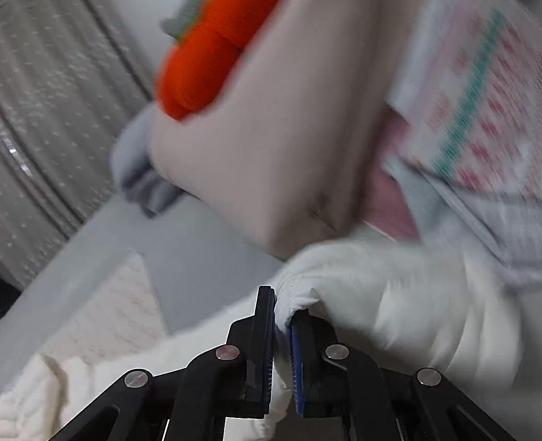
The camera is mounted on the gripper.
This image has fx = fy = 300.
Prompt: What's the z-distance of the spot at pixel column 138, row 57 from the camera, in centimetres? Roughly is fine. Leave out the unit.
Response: 189

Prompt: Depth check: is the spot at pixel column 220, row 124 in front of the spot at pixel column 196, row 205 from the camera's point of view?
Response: yes

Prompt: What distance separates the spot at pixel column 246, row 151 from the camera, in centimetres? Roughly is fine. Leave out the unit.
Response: 30

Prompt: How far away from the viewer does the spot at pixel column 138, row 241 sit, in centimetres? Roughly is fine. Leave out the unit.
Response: 64

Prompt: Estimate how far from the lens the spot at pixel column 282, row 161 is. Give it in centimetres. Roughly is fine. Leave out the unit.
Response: 28

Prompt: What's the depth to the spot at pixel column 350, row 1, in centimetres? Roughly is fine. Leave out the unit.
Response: 22

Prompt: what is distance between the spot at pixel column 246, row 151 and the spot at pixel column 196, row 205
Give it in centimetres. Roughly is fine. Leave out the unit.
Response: 36

